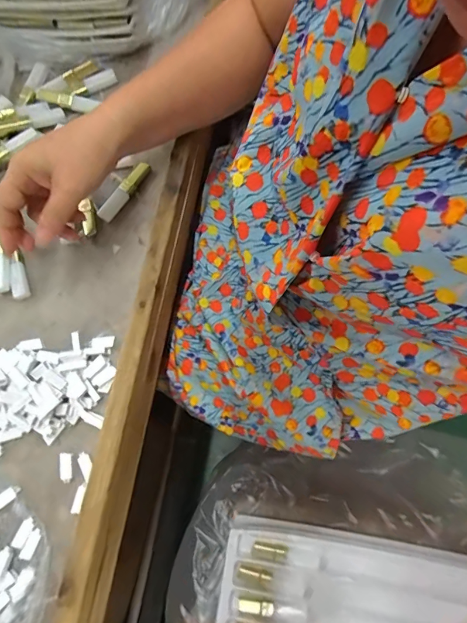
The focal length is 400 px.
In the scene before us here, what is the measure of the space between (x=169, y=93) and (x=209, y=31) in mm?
73

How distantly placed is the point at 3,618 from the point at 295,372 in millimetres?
322

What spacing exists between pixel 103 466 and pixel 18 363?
0.128 meters

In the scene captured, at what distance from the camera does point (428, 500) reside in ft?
1.698

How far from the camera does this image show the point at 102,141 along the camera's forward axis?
32.8 cm

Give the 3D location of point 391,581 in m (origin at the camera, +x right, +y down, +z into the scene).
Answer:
(0.172, 0.293, 0.431)

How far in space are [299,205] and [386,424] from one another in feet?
0.750

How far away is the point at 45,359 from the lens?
36.7cm

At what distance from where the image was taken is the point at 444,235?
17.5 cm

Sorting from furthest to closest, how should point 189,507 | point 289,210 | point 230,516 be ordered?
point 189,507 > point 230,516 > point 289,210

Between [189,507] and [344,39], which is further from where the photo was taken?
[189,507]

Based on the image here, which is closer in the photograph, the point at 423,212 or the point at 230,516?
the point at 423,212

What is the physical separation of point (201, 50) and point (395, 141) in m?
0.260

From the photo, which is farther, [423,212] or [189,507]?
[189,507]

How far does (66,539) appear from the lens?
0.332 m

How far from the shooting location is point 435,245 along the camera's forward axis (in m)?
0.180

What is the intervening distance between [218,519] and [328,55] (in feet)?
1.662

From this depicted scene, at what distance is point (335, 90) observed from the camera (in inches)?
8.25

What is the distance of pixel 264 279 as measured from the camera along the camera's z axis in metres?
0.306

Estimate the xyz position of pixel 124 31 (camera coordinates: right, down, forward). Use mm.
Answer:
(-120, -310, 438)

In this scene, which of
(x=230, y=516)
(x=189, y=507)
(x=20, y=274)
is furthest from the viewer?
(x=189, y=507)

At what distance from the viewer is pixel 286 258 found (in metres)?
0.288

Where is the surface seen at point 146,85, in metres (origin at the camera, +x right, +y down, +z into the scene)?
(-0.076, -0.196, 0.345)
